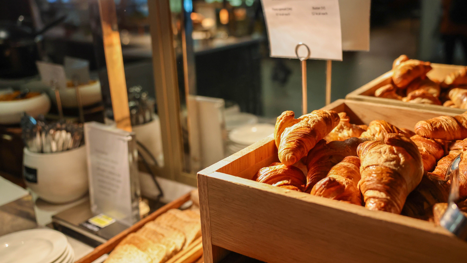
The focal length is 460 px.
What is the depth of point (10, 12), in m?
1.657
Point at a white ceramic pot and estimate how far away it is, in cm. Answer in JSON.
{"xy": [57, 174], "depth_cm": 108.2}
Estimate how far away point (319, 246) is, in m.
0.517
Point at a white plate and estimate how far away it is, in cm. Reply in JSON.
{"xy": [250, 133], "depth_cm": 129.4}
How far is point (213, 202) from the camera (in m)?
0.570
